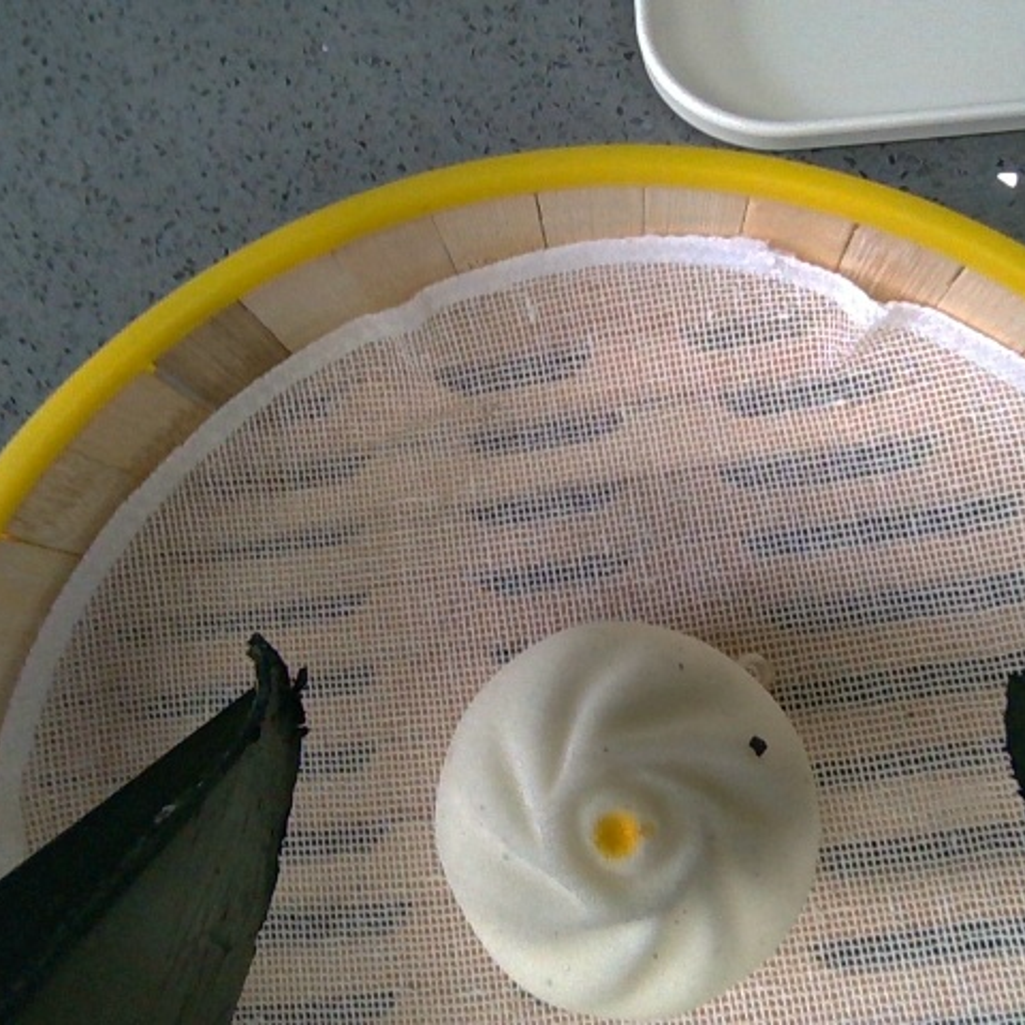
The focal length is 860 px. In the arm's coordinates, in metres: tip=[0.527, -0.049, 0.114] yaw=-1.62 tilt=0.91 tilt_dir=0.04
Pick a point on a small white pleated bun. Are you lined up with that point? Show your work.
Small white pleated bun: at (620, 846)
Going straight down, the gripper lands at: (641, 725)
Error right in the picture ≈ -0.003 m
Error up in the picture ≈ -0.015 m
Picture right, in the arm's axes = (cos(yaw), sin(yaw)) = (cos(-1.62), sin(-1.62)) = (-0.049, -0.999)
Picture up, in the arm's axes = (-sin(yaw), cos(yaw)) = (0.999, -0.049)
Move = error right * picture right + error up * picture up = -0.003 * (-0.049, -0.999) + (-0.015) * (0.999, -0.049) = (-0.015, 0.004) m
Target = tip + move = (0.527, -0.049) + (-0.015, 0.004) = (0.512, -0.045) m
Distance to move = sqrt((-0.015)^2 + 0.004^2) = 0.016 m
Lined up (within 0.02 m)? 0.016 < 0.02, so yes
